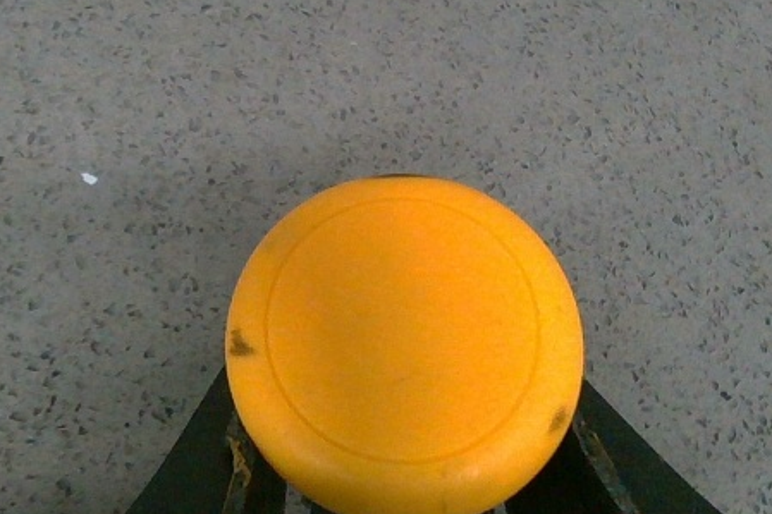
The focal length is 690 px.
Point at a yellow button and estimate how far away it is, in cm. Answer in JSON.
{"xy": [403, 346], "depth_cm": 6.9}
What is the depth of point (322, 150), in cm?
18.4
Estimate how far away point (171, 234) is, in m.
0.17
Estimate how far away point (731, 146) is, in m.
0.21
